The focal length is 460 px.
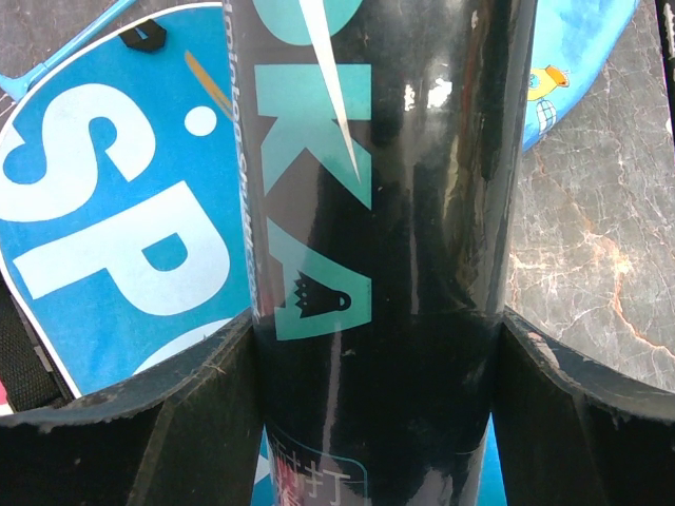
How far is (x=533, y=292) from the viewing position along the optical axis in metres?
0.271

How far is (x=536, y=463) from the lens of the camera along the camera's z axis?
0.089 m

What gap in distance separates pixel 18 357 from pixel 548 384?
0.270 metres

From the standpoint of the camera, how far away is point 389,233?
87mm

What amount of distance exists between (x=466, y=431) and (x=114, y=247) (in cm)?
23.9

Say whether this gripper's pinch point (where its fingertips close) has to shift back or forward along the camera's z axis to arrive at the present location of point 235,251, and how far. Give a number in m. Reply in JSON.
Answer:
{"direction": "forward", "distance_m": 0.138}

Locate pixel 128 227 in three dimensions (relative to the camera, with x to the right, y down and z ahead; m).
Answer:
(-0.124, -0.015, 0.286)

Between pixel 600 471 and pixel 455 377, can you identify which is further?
pixel 455 377

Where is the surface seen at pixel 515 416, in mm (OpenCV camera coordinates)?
(42, 39, 103)

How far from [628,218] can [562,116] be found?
0.258ft

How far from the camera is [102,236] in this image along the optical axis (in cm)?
28.2

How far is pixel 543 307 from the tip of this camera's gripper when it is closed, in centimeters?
16.5

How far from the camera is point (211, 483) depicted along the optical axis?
0.090 m

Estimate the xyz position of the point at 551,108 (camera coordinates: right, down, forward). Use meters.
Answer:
(0.131, -0.089, 0.267)

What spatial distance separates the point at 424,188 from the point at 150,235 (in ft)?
0.787

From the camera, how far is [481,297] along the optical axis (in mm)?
98

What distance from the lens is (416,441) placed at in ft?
0.351

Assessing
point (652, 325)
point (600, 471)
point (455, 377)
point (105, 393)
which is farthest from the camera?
point (652, 325)

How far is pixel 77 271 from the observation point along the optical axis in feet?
0.892

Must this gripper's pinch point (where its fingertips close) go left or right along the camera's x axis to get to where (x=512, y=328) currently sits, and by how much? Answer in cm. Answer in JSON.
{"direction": "right", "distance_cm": 3.0}

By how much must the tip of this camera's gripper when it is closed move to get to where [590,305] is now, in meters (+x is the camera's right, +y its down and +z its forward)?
(0.141, 0.013, 0.116)

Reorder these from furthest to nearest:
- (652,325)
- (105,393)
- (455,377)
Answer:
(652,325) > (455,377) > (105,393)

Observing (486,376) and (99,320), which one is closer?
(486,376)

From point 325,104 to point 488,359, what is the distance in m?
0.071

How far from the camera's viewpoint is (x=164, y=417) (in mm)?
72

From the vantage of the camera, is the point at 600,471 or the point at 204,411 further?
the point at 204,411
